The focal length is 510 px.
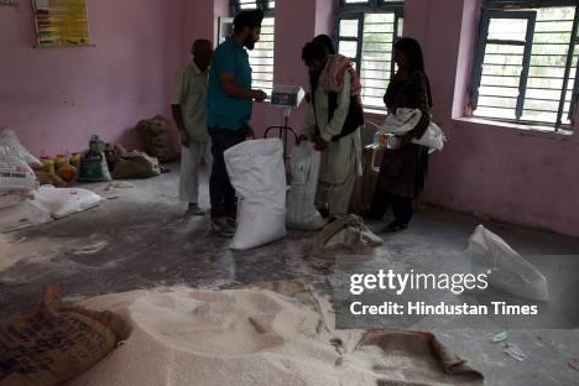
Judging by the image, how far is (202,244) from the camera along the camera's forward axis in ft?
12.1

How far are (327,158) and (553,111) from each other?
1.85 m

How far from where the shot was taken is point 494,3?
14.1 feet

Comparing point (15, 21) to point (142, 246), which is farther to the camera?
point (15, 21)

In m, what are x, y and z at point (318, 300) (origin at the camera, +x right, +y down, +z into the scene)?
(0.16, 0.59, 2.81)

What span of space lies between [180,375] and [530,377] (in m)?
1.54

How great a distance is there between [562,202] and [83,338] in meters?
3.66

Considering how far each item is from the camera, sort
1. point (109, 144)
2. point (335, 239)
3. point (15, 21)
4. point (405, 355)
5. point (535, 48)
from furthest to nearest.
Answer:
1. point (109, 144)
2. point (15, 21)
3. point (535, 48)
4. point (335, 239)
5. point (405, 355)

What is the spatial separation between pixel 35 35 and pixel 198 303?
4.04m

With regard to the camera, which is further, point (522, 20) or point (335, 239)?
point (522, 20)

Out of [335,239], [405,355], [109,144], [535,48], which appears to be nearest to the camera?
[405,355]

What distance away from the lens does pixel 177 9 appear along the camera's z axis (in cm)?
654

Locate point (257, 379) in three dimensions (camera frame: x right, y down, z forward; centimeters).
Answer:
(-11, 67, 182)

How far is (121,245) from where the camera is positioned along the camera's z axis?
3.63 metres

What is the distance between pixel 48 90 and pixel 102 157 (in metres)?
0.92

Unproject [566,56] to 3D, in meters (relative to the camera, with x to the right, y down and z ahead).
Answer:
(2.11, -1.04, 4.03)

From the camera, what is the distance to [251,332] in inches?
88.6

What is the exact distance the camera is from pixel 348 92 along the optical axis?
12.4ft

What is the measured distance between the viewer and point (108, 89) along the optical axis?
5954 mm

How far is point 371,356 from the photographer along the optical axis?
225cm

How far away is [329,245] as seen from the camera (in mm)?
3495

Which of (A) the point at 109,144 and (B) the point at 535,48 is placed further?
(A) the point at 109,144

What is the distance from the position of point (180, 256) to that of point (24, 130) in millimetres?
2934
